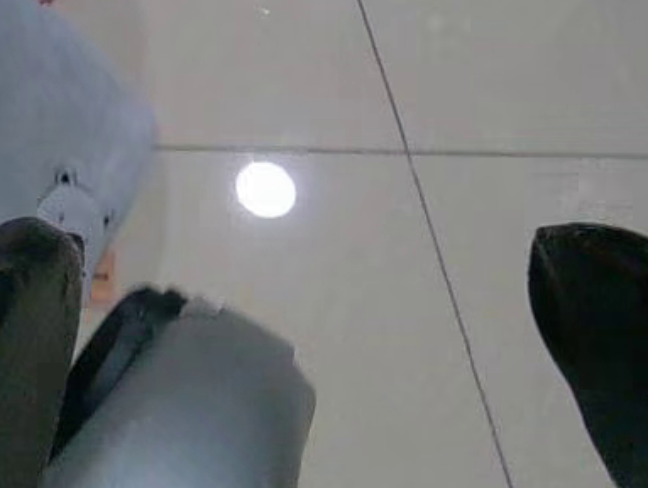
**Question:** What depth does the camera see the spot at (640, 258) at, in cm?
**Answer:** approx. 8.3 centimeters

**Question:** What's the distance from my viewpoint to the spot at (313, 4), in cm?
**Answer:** approx. 77.0 centimeters

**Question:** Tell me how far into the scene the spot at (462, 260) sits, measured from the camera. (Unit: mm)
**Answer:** approx. 692 millimeters

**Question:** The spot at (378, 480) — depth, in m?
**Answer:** approx. 0.563 meters

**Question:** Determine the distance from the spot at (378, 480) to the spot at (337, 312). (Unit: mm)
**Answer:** approx. 139 millimeters

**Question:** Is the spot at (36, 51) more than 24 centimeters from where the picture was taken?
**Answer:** yes

